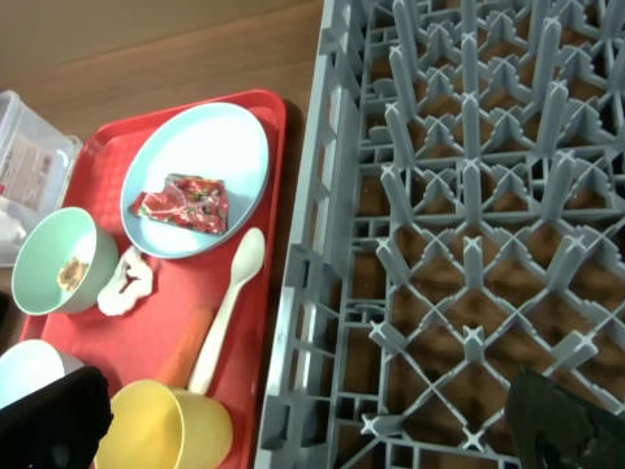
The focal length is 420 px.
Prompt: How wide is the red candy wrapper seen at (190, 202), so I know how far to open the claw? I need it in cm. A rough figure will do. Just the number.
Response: 5

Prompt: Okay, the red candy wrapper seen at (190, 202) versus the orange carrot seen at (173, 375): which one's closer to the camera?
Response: orange carrot

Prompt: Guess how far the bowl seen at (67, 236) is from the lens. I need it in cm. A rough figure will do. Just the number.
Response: 47

